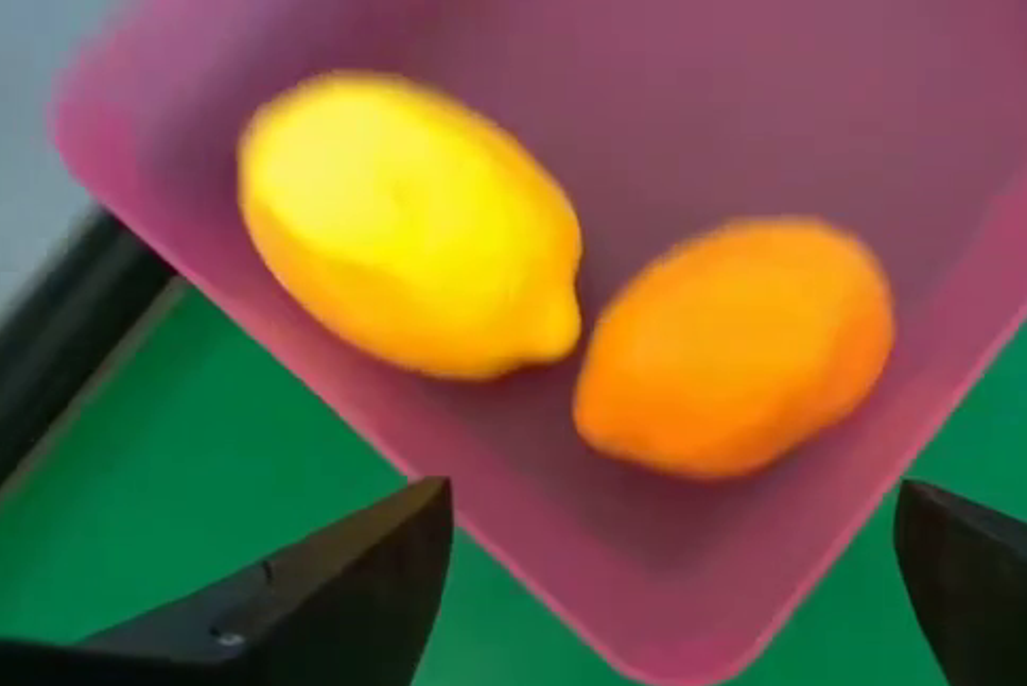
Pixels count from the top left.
The horizontal direction the yellow lemon at pixel (x=410, y=224) must move in the image to reach the orange lemon at pixel (x=735, y=347) is right.
In this shot, the vertical image direction of the orange lemon at pixel (x=735, y=347) with respect to the yellow lemon at pixel (x=410, y=224) is down.
